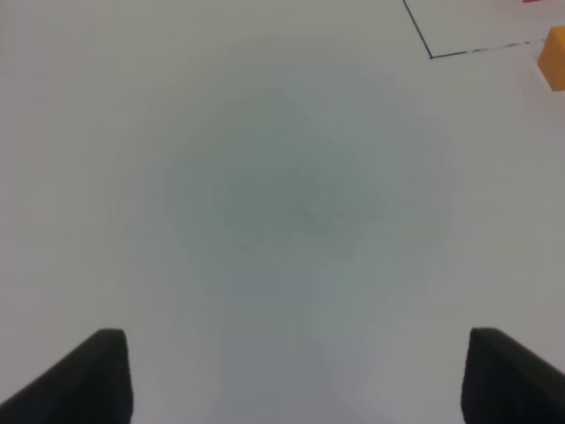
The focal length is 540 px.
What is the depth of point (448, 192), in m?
0.428
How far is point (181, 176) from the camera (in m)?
0.455
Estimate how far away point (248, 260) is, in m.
0.404
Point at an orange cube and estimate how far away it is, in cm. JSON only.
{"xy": [554, 58], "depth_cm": 48.3}
